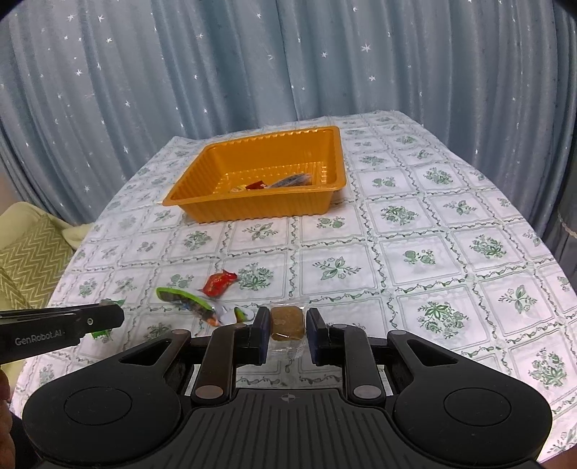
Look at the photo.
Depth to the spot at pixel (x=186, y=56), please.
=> 25.9 in
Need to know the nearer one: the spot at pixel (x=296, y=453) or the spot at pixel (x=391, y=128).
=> the spot at pixel (x=296, y=453)
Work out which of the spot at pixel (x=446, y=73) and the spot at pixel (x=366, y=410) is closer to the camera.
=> the spot at pixel (x=366, y=410)
